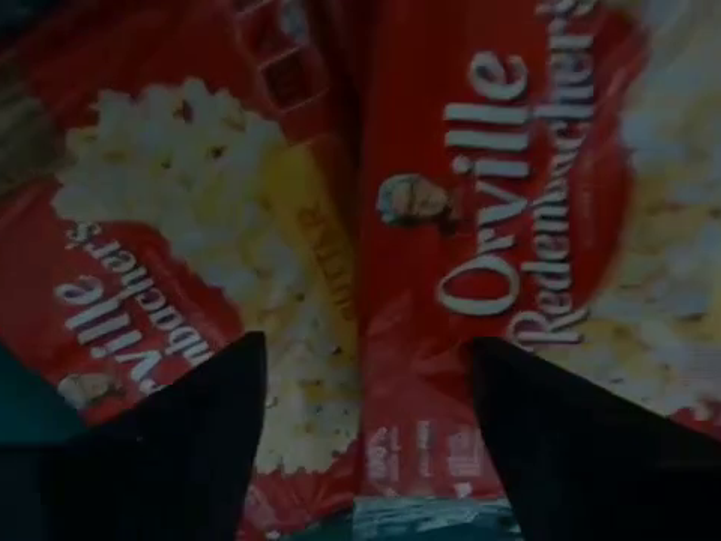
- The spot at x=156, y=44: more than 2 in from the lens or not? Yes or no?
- yes
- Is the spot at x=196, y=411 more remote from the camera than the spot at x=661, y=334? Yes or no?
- no
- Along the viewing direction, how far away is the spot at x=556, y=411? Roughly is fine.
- Approximately 3 in.
